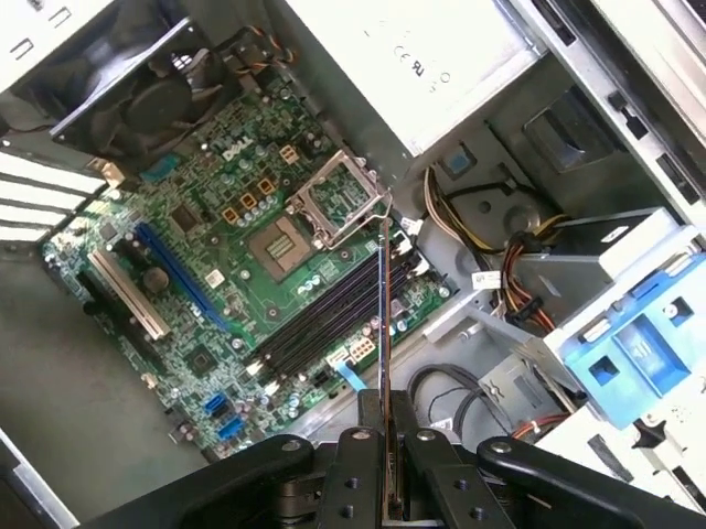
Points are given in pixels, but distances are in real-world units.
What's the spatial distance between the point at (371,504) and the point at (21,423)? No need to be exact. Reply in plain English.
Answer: They're about 26 cm apart.
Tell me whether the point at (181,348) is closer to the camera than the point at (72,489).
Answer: no
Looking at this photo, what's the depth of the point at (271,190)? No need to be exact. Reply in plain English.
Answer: 35 cm.
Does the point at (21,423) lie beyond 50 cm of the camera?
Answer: no
